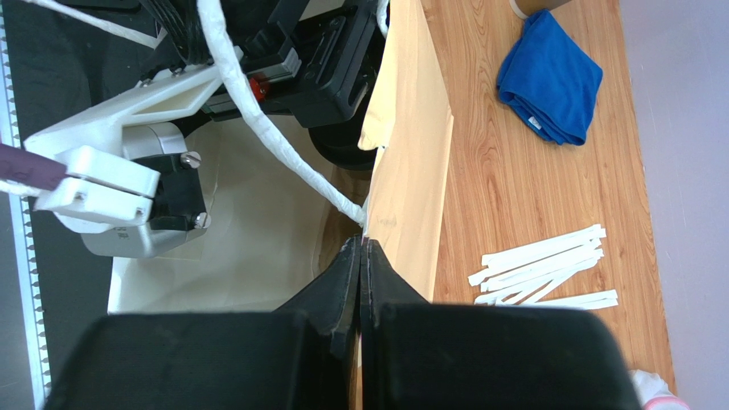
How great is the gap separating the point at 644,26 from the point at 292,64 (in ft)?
2.467

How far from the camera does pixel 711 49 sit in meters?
0.546

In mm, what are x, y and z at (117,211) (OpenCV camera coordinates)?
(-65, 2, 97)

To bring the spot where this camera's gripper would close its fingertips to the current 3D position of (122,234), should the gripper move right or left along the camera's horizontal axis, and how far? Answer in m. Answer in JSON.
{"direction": "left", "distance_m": 0.071}

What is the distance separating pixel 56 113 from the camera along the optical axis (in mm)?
330

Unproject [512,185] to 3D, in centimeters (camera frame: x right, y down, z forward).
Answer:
(22.1, -2.6, 53.2)

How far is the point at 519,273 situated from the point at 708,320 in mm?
355

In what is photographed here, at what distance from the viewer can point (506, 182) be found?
0.529 meters

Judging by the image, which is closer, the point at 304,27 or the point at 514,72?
the point at 304,27

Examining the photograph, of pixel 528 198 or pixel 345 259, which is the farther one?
pixel 528 198

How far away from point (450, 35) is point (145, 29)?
0.375 metres

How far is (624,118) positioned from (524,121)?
0.242m

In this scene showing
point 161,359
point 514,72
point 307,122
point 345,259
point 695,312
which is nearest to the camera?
point 161,359

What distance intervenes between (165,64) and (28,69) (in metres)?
0.291

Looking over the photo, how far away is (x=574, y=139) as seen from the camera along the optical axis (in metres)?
0.555

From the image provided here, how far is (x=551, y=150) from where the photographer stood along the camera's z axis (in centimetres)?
56.6

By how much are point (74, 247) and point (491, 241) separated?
18.82 inches

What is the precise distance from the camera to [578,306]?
22.21 inches

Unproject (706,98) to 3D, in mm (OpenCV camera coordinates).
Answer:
(530, -161, 557)

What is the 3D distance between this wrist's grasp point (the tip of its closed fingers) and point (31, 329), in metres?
0.341

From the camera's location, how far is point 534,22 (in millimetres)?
530

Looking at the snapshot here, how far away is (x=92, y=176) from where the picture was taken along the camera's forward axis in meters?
0.097

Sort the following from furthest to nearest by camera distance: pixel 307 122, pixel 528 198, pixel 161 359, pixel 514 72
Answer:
pixel 528 198
pixel 514 72
pixel 307 122
pixel 161 359

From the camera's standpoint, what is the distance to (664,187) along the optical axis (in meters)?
0.622

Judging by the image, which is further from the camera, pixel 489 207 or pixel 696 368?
pixel 696 368

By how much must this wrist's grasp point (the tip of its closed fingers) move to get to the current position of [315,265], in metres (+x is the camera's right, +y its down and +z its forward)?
(-0.049, 0.053, 0.266)

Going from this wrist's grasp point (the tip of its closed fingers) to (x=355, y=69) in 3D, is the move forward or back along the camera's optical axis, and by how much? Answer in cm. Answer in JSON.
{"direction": "back", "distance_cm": 1.8}
